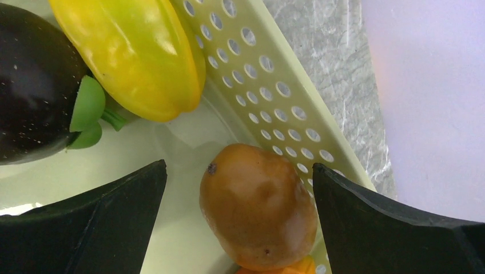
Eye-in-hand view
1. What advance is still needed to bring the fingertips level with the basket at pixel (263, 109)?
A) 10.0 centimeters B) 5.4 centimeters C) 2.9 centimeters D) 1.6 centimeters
C
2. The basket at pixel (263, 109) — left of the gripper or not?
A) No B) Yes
A
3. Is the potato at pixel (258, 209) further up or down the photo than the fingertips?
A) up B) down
B
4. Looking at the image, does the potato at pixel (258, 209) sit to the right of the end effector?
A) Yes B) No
A
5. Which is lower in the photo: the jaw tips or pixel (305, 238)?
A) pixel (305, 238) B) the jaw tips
A
